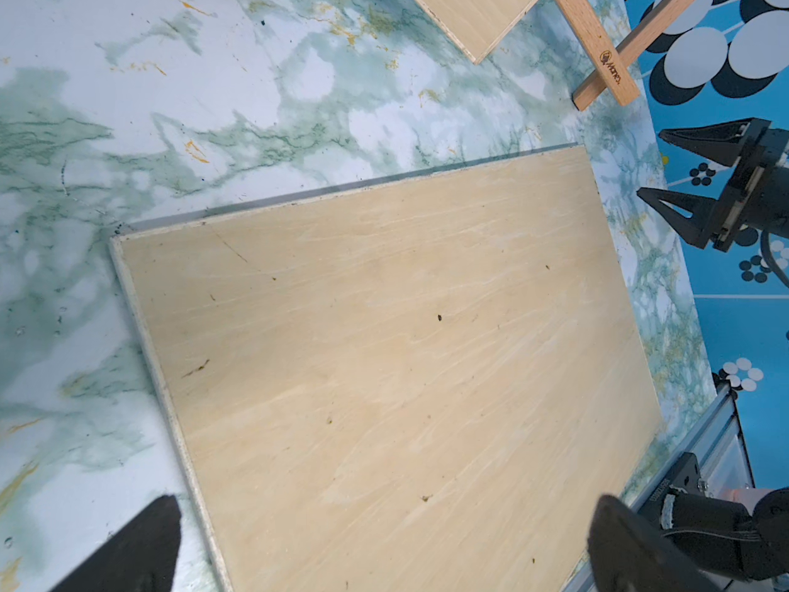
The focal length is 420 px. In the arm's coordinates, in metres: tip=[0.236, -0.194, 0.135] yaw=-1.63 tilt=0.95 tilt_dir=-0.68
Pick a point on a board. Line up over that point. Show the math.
Board: at (394, 395)
Where the gripper would land: (209, 461)
Offset right in the image ~ 0.104 m
Offset up in the image ~ 0.026 m
Image right, in the arm's axes = (cos(yaw), sin(yaw)) = (cos(-1.63), sin(-1.63)) = (-0.059, -0.998)
Image up, in the arm's axes = (-sin(yaw), cos(yaw)) = (0.998, -0.059)
Move = offset right * image right + offset up * image up = 0.104 * (-0.059, -0.998) + 0.026 * (0.998, -0.059) = (0.020, -0.105) m
New position = tip + move = (0.236, -0.194) + (0.020, -0.105) = (0.256, -0.299) m
Distance to move = sqrt(0.020**2 + (-0.105)**2) = 0.107 m
Lined up before moving (within 0.02 m)? 0.107 >= 0.02, so no
